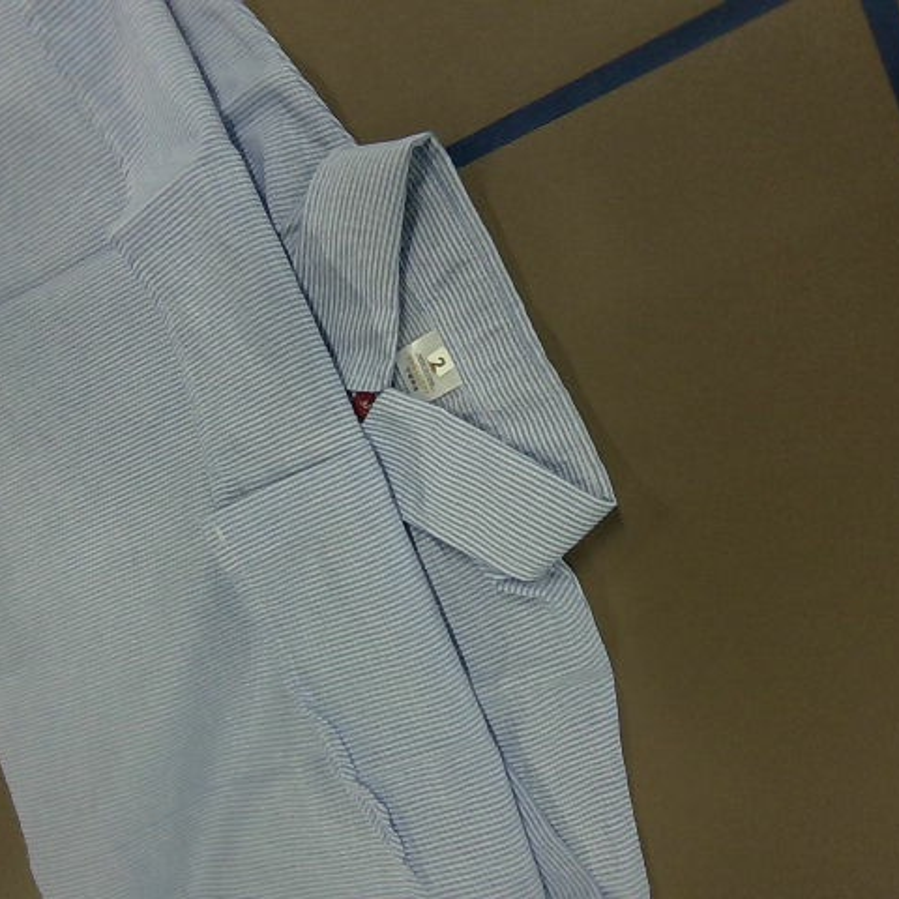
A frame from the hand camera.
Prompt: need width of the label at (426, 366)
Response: 22 mm

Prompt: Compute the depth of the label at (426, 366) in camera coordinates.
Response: 336 mm

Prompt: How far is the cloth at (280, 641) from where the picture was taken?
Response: 372 mm

